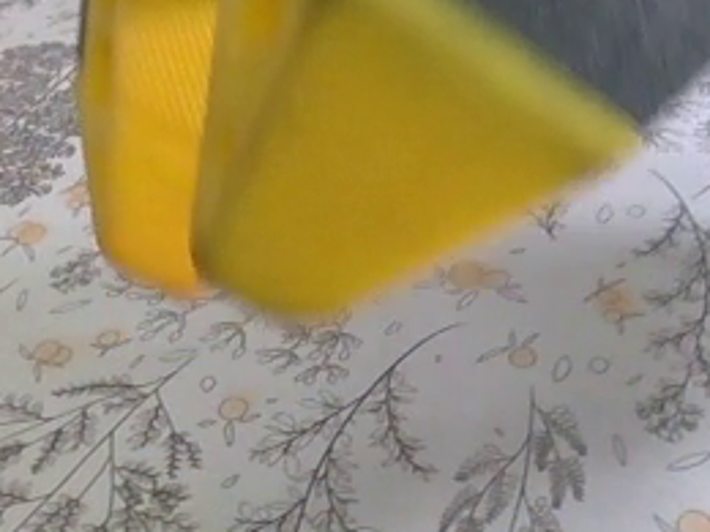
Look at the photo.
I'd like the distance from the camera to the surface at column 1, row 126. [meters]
The camera is 0.451m from the surface at column 1, row 126.

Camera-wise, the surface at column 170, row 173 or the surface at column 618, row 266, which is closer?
The surface at column 170, row 173 is closer to the camera.

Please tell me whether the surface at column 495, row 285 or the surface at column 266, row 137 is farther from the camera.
The surface at column 495, row 285 lies farther out.

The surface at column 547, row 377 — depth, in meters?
Roughly 0.323m from the viewpoint.

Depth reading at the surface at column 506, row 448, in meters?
I'd say 0.303m.

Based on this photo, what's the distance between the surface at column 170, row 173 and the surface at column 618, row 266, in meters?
The distance is about 0.250m.

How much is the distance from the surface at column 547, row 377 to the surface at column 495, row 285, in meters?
Best guess: 0.044m.

